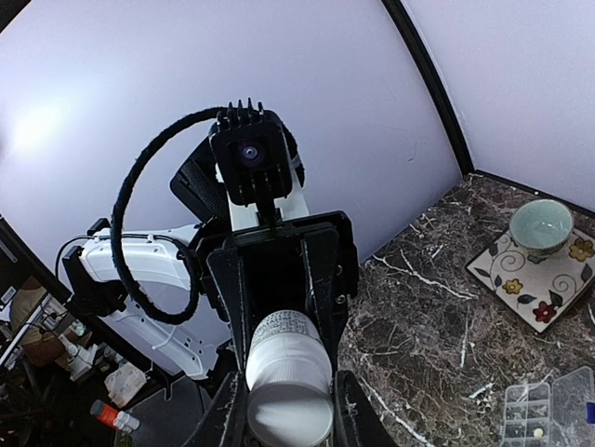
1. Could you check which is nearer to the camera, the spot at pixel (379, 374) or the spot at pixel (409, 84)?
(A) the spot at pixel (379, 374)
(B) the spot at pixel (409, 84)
(A)
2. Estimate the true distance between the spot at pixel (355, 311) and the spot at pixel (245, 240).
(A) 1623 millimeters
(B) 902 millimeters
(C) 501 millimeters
(C)
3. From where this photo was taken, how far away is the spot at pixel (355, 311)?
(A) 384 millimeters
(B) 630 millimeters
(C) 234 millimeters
(B)
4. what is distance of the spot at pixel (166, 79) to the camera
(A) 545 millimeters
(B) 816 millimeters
(A)
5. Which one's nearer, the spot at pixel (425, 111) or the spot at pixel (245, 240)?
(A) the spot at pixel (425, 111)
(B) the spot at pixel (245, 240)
(B)
